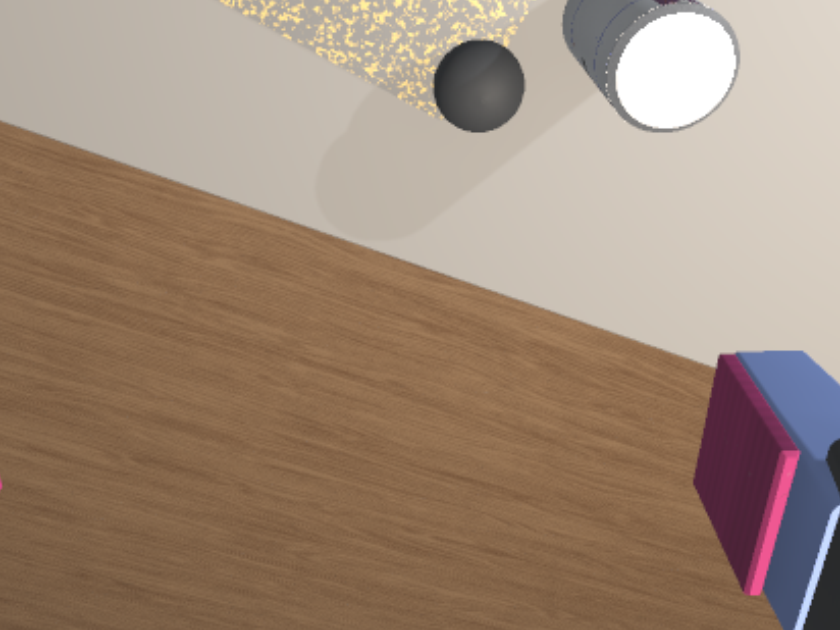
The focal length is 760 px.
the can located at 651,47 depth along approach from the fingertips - 29 cm
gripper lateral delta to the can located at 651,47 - 13 cm to the right
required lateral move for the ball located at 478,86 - Right
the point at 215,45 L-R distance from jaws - 12 cm to the left
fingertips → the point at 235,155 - 44 cm
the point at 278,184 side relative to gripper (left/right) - Left
